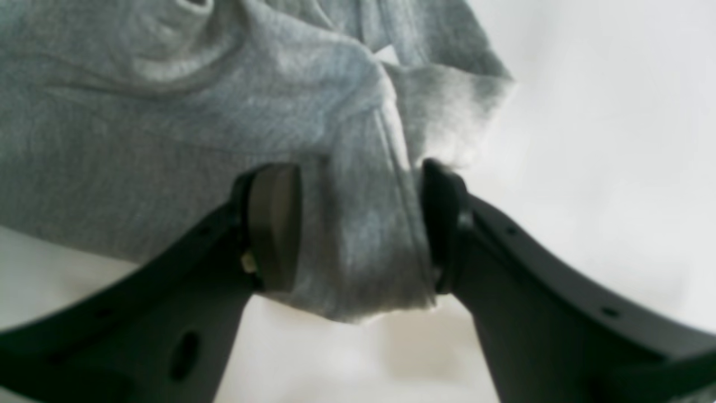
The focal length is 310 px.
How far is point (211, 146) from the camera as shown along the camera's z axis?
11.8 centimetres

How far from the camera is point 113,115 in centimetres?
11.7

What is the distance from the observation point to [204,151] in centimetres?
11.9

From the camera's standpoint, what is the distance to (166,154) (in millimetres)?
119

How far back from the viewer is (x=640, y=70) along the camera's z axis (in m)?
0.123

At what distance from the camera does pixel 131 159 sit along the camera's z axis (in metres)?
0.119

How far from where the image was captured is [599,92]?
0.127m

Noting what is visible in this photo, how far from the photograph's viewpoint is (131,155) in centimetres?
11.9

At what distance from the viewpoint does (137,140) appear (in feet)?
0.388
